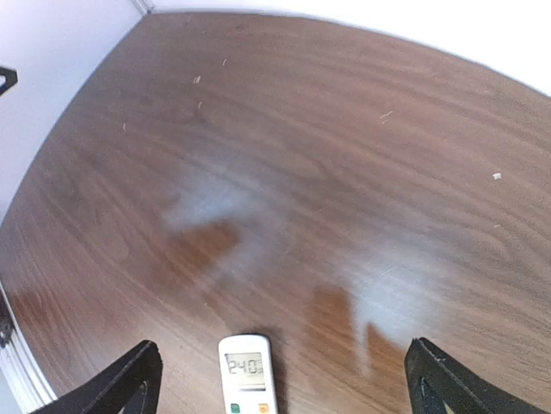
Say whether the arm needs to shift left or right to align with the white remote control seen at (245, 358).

Left.

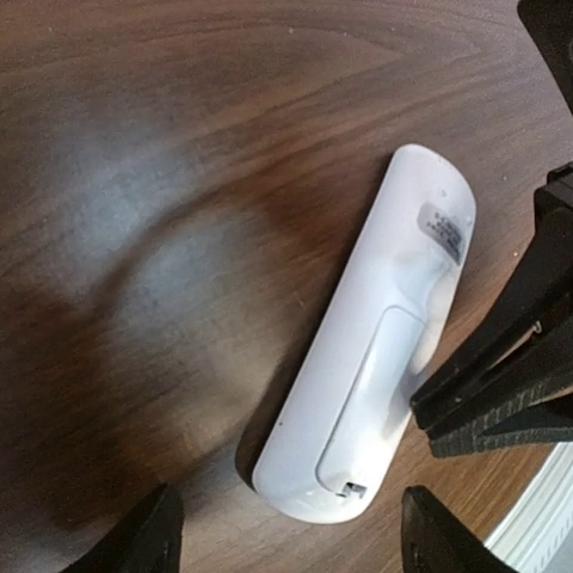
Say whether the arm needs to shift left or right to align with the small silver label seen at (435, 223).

Right.

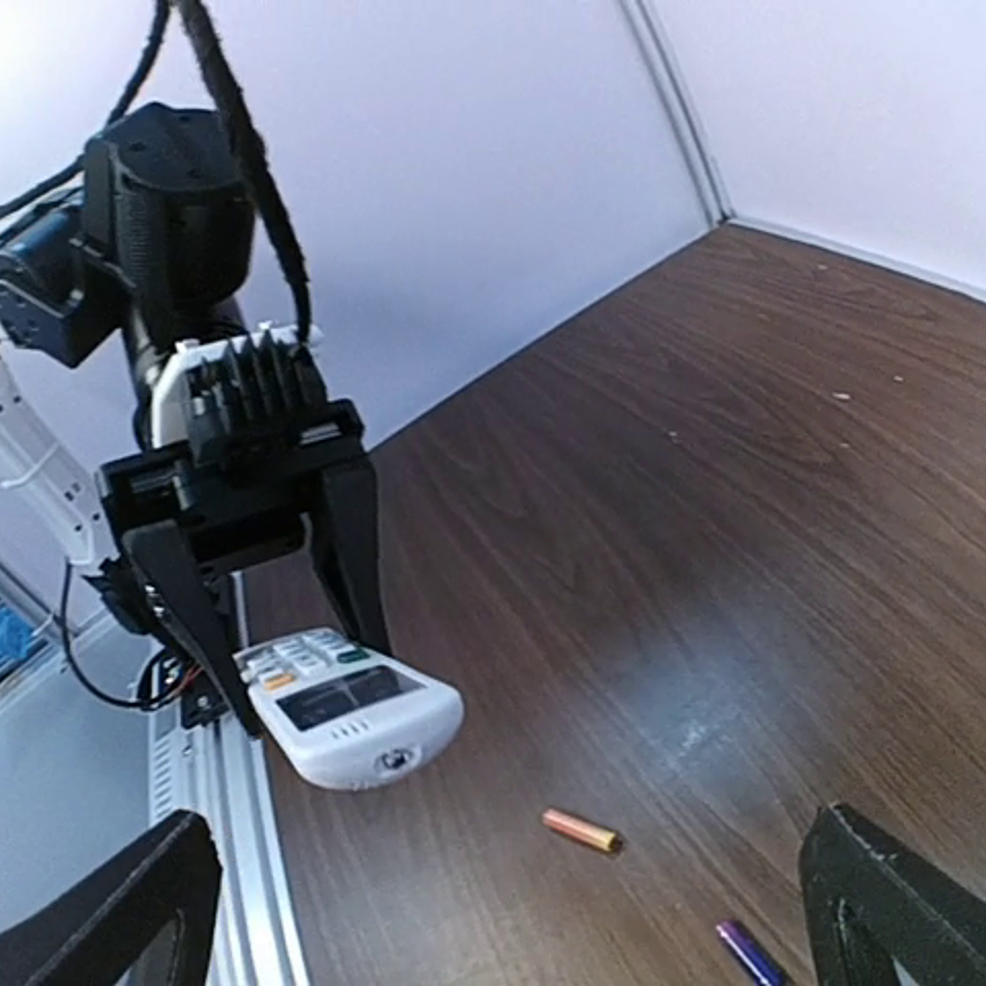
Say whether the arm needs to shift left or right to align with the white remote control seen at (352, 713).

Left.

